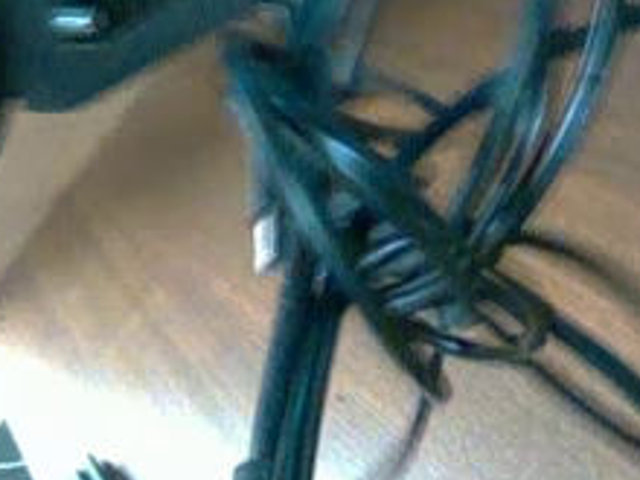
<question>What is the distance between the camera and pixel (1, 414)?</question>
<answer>31.0 inches.</answer>
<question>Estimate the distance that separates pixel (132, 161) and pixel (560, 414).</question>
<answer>21.2 inches.</answer>
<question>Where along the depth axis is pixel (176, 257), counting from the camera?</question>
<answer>29.0 inches.</answer>
